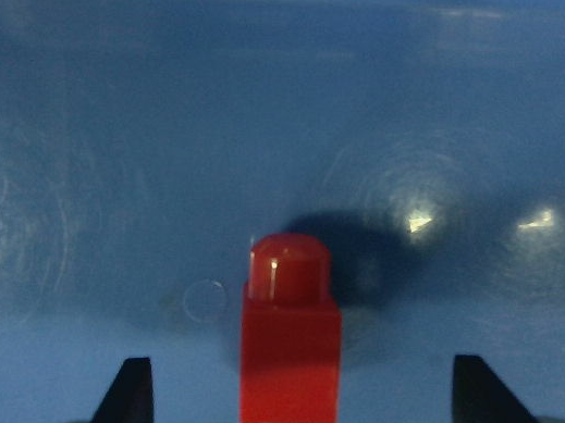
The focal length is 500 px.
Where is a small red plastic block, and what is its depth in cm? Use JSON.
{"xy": [291, 318], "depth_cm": 15.4}
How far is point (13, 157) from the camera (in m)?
0.18
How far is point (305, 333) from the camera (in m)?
0.15
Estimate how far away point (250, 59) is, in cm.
17.6
